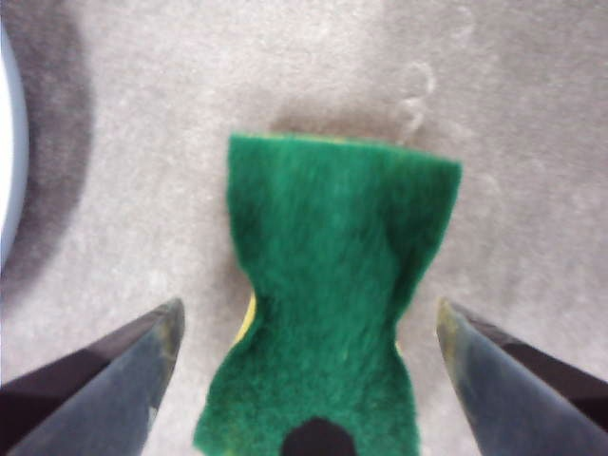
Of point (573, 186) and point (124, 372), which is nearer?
point (124, 372)

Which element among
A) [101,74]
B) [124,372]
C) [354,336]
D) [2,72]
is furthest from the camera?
[101,74]

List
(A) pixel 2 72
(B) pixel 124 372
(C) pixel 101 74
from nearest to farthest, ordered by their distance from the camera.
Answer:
(B) pixel 124 372, (A) pixel 2 72, (C) pixel 101 74

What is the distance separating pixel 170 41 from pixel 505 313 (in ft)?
0.51

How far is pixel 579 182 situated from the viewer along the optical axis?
14.9 cm

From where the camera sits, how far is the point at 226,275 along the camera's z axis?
0.520 ft

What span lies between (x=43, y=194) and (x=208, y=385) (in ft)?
0.40

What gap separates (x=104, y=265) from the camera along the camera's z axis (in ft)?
0.53

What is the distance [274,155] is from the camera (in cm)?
11.7

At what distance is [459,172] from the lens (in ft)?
0.40

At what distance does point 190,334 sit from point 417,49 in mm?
131

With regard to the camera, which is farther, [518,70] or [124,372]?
[518,70]

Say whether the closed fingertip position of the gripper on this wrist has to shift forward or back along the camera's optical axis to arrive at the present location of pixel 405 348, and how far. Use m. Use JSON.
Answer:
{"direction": "forward", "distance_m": 0.022}

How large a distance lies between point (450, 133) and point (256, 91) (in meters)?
0.07

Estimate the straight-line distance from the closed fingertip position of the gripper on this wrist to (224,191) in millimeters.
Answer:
55

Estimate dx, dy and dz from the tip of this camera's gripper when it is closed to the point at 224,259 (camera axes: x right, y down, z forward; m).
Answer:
(-0.032, -0.014, 0.025)

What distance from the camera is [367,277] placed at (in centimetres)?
11.5

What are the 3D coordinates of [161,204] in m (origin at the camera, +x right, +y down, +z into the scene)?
(-0.055, -0.008, 0.159)

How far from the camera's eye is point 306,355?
11.7 centimetres

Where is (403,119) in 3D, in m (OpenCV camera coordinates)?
(0.032, -0.038, 0.151)

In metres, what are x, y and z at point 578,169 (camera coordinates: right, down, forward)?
(0.092, -0.020, 0.149)

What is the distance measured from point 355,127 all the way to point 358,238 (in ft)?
0.18

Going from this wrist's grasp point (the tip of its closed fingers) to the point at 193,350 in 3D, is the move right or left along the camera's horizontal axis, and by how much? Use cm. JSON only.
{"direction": "left", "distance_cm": 4.4}

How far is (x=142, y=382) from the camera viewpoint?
9.2cm

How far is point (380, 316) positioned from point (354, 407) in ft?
0.11

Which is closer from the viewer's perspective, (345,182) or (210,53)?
(345,182)

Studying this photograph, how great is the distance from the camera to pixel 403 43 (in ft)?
0.49
